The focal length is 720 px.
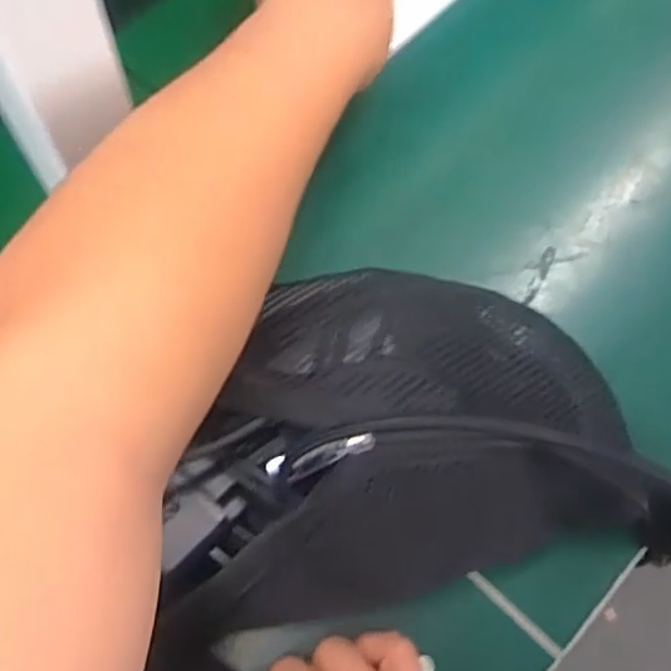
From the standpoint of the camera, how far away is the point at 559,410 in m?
0.342

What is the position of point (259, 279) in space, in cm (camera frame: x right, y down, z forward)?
(-2.9, -2.1, 27.3)

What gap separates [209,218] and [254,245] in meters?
0.034

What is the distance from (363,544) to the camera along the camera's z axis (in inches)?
11.69

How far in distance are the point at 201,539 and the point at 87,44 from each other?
0.630 ft

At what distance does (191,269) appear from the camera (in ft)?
0.736

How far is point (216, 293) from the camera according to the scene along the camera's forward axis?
241mm

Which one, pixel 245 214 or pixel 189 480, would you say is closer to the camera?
pixel 245 214

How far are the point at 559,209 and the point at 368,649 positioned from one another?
1.221ft

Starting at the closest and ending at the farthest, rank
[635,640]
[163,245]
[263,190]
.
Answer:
[163,245], [263,190], [635,640]

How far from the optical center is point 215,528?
0.288 meters

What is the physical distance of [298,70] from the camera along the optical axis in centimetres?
30.8

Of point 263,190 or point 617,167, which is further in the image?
point 617,167

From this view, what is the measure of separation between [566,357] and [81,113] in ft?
0.805

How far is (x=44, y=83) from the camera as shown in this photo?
26.9 centimetres

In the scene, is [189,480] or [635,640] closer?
[189,480]

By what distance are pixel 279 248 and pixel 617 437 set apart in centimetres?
18.5

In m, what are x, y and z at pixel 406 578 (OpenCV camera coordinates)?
(0.031, 0.105, 0.309)

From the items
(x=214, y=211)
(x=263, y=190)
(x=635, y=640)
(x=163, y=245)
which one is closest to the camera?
(x=163, y=245)

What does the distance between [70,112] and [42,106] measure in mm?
12

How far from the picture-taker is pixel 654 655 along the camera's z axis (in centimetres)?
107.2

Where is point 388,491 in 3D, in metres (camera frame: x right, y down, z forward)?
(0.022, 0.065, 0.298)

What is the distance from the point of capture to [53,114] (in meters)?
0.280
